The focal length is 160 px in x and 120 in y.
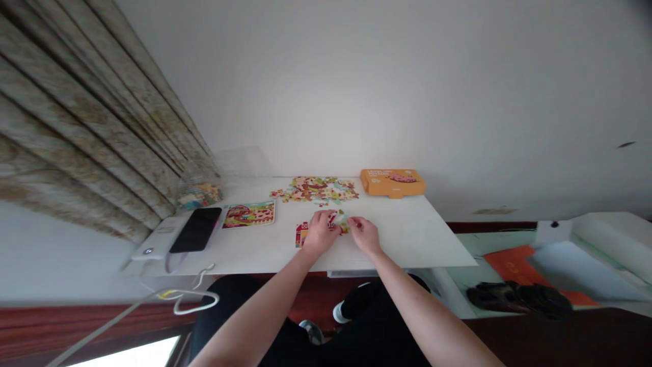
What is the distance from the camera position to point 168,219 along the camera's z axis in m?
0.50

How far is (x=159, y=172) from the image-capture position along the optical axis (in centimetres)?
44.7

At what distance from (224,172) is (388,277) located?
0.65 metres

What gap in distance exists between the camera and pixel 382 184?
610mm

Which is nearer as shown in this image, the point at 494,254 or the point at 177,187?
the point at 177,187

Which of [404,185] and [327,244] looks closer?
[327,244]

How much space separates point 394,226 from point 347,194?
21.6 cm

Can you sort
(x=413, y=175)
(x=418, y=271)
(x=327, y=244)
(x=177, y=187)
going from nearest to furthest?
1. (x=327, y=244)
2. (x=177, y=187)
3. (x=413, y=175)
4. (x=418, y=271)

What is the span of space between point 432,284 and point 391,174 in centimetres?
64.5

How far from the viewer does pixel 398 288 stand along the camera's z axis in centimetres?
31.9

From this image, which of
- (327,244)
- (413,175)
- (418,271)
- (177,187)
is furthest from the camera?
(418,271)

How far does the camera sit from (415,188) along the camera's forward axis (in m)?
0.62

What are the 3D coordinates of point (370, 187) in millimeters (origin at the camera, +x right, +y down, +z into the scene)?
(181, 19, 609)

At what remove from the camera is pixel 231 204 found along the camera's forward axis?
1.879 feet

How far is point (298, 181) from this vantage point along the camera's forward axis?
67.9cm

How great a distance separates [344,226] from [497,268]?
710 mm

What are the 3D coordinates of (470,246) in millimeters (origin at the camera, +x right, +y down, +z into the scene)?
(686, 387, 741)

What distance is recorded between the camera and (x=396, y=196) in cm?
62.0

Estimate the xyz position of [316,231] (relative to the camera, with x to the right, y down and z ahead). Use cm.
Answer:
(-1.8, 15.6, 39.4)

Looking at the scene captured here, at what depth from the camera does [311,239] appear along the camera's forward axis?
0.39 m

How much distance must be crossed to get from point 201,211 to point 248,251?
22.9cm

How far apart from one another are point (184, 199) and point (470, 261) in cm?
89.5
